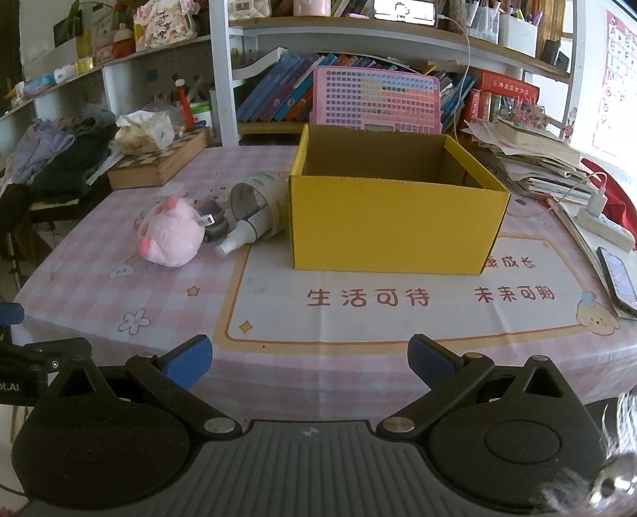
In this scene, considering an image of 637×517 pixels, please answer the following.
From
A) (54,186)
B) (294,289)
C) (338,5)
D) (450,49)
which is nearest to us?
(294,289)

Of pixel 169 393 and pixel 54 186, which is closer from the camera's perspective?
pixel 169 393

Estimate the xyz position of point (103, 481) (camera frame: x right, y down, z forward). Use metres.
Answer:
(-0.035, 0.036, 0.030)

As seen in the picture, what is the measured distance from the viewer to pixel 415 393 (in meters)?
0.259

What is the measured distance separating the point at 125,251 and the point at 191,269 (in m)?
0.132

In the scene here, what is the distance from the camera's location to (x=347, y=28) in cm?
62.0

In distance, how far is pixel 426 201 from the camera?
0.955 ft

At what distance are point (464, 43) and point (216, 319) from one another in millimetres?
773

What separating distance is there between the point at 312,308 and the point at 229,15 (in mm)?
695

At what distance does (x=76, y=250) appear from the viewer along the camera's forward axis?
386 millimetres

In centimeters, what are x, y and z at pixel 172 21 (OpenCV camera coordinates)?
(-34.8, -58.5, 50.9)

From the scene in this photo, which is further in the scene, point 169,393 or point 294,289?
point 294,289

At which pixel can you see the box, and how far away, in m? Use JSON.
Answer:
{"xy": [394, 226], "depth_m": 0.312}

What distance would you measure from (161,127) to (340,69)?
1.460 ft

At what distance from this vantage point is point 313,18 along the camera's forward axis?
536 mm

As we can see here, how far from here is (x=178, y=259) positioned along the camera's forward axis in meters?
0.331

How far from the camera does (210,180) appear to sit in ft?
1.839

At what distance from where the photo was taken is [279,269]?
359 millimetres
